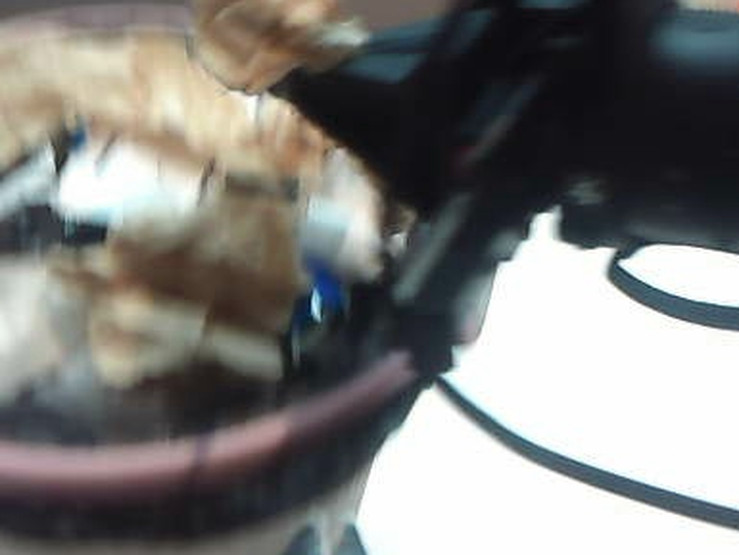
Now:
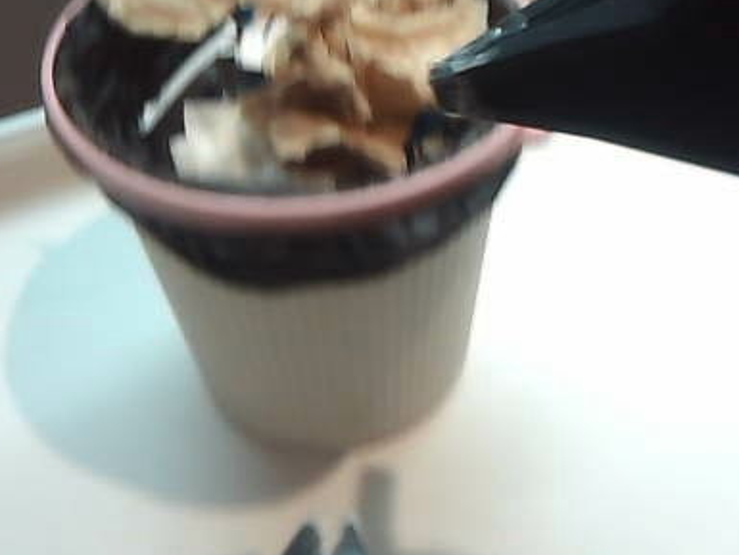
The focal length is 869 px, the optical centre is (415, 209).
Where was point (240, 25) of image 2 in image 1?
[64, 154]
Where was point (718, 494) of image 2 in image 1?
out of view
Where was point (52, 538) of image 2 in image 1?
out of view
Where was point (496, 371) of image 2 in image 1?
out of view
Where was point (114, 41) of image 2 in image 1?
out of view
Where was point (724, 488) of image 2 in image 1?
out of view
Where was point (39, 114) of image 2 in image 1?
out of view
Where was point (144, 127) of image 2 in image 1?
out of view
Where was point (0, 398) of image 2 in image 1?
out of view
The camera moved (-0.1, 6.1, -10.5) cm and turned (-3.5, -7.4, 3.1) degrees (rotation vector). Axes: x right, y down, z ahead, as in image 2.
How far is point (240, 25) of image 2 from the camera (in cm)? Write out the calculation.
Same point in image 1: (64, 154)
Lens distortion: small
Without the rotation = (64, 154) rotated by (3.5, 7.4, -3.1) degrees = (184, 119)
Parallax in y = 119 - 25 = 94 px
Pixels from centre = 119 - 209 = -90 px
Depth = (focal length * move down - pixels from centre * move ahead) / parallax = (869 * 6.1 - (-90) * (-10.5)) / 94 = (5300.9 - 945) / 94 = 4355.9 / 94 = 46.3 cm
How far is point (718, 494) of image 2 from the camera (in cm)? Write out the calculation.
Same point in image 1: out of view, so can't triangulate
Depth by eye: about 54.6 cm
